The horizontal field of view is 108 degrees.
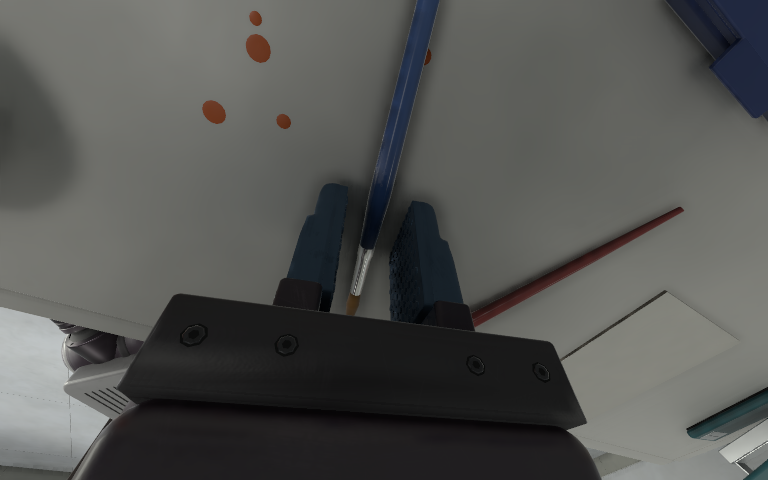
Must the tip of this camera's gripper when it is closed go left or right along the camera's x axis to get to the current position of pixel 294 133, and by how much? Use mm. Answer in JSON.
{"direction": "left", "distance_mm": 29}

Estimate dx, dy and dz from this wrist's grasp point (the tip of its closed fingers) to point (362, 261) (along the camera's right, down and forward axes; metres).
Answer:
(-0.005, 0.017, 0.006)

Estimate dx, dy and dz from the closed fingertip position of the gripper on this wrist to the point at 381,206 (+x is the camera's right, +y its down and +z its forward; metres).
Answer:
(0.005, -0.007, -0.011)

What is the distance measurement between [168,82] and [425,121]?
93mm

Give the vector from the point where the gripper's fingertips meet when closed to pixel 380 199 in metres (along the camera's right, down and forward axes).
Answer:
(0.004, -0.010, -0.013)

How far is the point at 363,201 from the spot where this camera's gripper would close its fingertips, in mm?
11

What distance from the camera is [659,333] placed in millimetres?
194

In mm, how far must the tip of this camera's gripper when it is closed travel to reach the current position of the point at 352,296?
43

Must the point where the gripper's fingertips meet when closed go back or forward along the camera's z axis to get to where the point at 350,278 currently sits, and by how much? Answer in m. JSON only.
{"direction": "forward", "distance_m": 0.023}

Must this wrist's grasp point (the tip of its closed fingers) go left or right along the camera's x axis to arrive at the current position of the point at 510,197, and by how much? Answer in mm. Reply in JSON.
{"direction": "right", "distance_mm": 65}

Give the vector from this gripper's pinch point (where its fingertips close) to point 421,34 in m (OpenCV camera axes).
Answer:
(0.018, -0.058, -0.041)

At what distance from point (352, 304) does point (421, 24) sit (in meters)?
0.12

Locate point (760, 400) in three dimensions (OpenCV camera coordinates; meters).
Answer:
(0.336, 0.143, 0.251)

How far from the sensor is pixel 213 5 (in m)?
0.09

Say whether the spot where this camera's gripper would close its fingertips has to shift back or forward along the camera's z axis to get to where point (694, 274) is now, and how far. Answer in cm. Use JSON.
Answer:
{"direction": "forward", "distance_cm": 3.6}

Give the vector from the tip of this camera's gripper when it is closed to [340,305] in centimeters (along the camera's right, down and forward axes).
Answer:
(-2.0, 4.5, 3.4)

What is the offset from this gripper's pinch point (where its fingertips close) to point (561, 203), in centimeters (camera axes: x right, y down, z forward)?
(9.1, -1.1, 0.4)

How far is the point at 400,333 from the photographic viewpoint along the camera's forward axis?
6.7 cm

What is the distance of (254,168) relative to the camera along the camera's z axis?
117 millimetres
